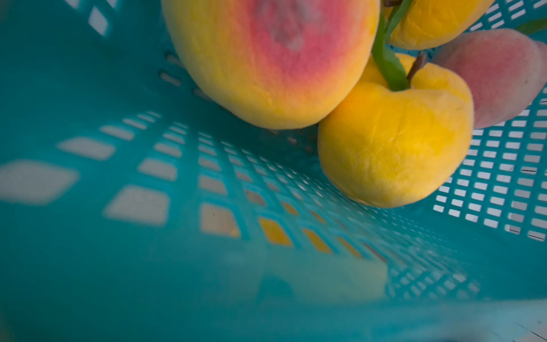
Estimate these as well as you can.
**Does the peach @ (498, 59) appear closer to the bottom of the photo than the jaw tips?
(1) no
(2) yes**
1

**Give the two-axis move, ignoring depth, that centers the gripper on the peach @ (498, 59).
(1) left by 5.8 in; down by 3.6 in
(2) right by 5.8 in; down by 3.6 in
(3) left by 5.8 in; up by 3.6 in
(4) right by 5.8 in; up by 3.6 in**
4

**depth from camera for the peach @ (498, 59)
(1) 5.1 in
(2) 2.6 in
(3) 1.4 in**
1

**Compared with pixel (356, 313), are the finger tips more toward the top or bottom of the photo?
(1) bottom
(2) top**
2

